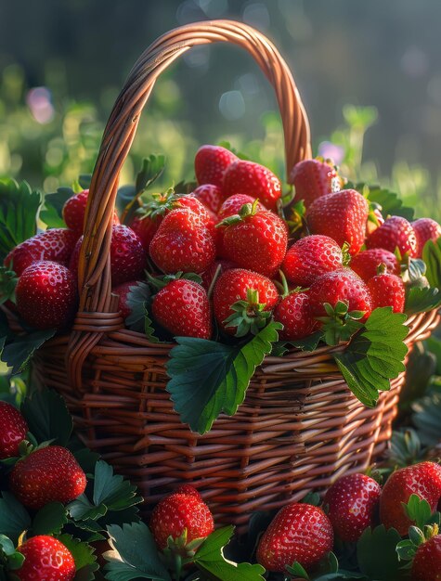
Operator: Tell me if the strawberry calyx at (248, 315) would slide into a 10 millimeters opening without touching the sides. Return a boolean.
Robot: false
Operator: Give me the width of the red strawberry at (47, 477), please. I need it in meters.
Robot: 0.030 meters
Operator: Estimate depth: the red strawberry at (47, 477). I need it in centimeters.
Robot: 59.9 centimeters
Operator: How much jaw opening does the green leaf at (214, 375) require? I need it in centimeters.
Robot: 4.8 centimeters
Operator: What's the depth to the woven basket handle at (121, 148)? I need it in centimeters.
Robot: 60.9 centimeters
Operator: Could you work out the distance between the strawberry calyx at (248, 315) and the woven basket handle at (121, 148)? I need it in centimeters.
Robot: 11.7 centimeters
